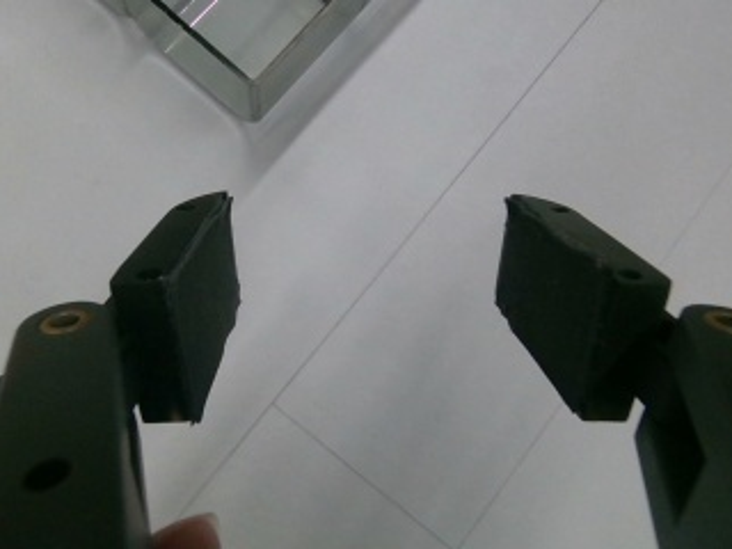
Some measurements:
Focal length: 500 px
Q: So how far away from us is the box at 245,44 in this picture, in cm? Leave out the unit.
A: 19.0
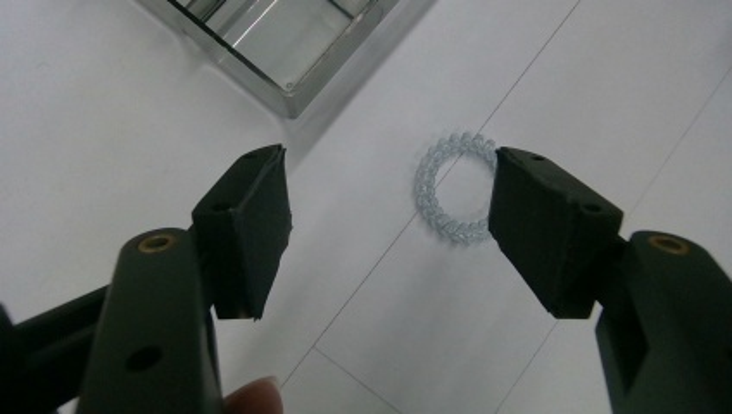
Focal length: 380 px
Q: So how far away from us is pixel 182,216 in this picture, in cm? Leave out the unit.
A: 16.8
